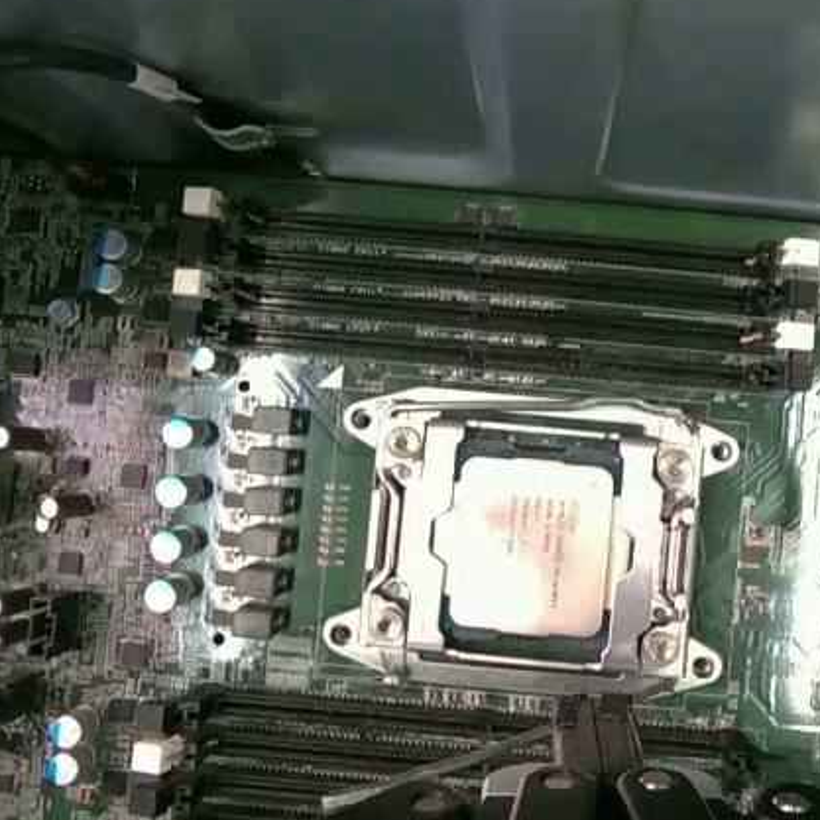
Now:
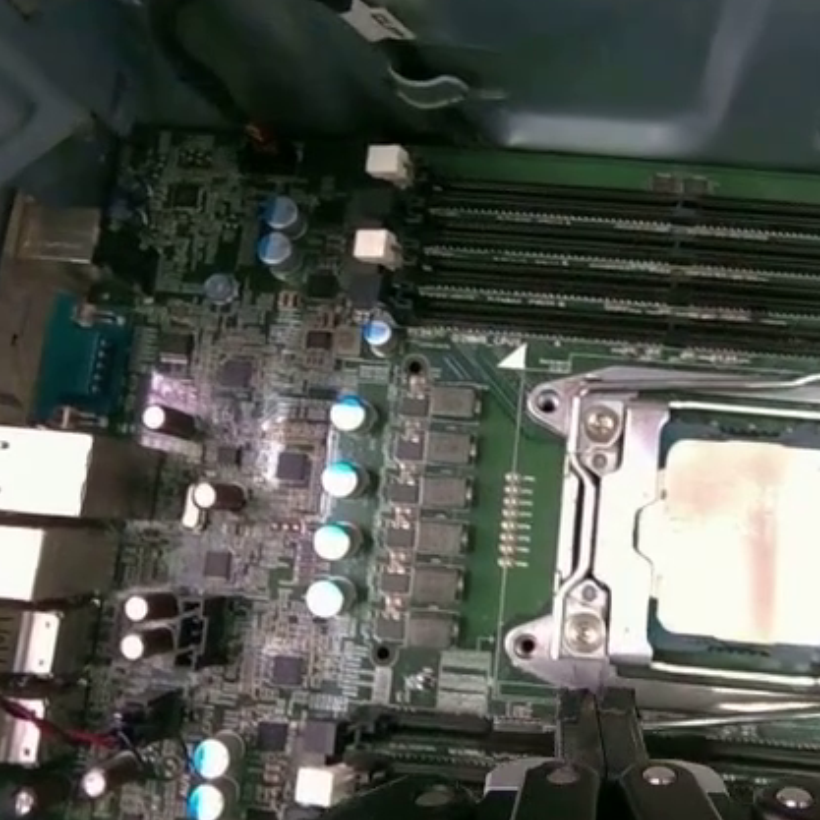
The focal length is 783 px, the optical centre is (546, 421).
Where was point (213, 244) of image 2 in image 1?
[55, 269]
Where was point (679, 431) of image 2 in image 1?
[476, 448]
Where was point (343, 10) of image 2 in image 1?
[129, 81]
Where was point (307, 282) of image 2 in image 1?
[144, 306]
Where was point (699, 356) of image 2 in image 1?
[499, 378]
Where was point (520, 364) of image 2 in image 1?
[338, 384]
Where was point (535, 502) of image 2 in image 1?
[351, 508]
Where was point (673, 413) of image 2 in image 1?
[470, 432]
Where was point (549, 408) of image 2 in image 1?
[362, 424]
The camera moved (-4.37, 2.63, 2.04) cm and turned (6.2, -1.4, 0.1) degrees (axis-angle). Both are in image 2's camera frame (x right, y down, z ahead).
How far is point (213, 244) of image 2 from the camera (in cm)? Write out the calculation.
Match in image 1: (55, 269)
Lens distortion: small
Without the rotation = (55, 269) rotated by (-6.2, 1.4, -0.1) degrees = (88, 358)
Shift in x = 88 - 213 = -125 px
Pixels from centre = 88 - 546 = -458 px
Depth = (focal length · move right - pixels from centre · move ahead) / shift = (783 · (-4.37) - (-458) · 2.04) / (-125) = (-3421.71 - (-934.32)) / (-125) = -2487.39 / (-125) = 19.9 cm
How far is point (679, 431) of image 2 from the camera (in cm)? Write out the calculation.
Match in image 1: (476, 448)
Lens distortion: small
Without the rotation = (476, 448) rotated by (-6.2, 1.4, -0.1) degrees = (495, 533)
Shift in x = 495 - 679 = -184 px
Pixels from centre = 495 - 546 = -51 px
Depth = (focal length · move right - pixels from centre · move ahead) / shift = (783 · (-4.37) - (-51) · 2.04) / (-184) = (-3421.71 - (-104.04)) / (-184) = -3317.67 / (-184) = 18.0 cm
